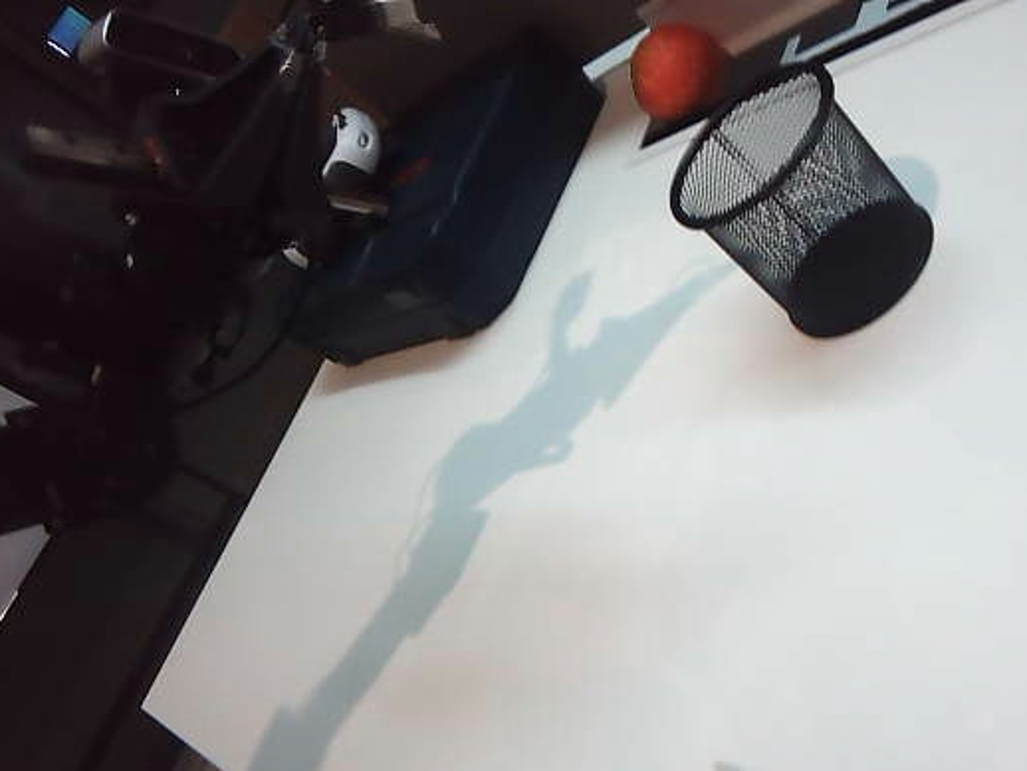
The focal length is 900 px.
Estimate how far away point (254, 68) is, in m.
0.379
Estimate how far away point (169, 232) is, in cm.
40.6
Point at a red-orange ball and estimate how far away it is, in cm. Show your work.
Location: (681, 60)
Endpoints: (631, 72), (724, 72)
Size in the image = 724 - 631 = 93 px
Actual size: about 7.1 cm
Distance = focal length * actual size / size in the image = 900 * 7.1 / 93 = 68.7 cm
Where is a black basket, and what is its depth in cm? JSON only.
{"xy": [782, 179], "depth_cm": 38.9}
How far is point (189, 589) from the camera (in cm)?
285.0
